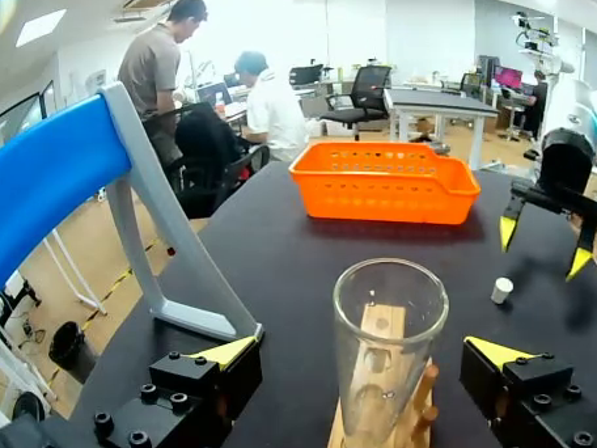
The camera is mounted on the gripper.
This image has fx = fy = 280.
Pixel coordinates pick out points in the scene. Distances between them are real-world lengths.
Q1. Work out how far the point at (303, 21) is from the point at (275, 102).
A1. roughly 392 cm

Q2. What's the range from the camera to the point at (275, 102)?
A2. roughly 159 cm

Q3. Assess if the point at (540, 54) is at a larger distance from the camera than the point at (365, 72). Write 1 for yes and 0 for no.
A3. 0

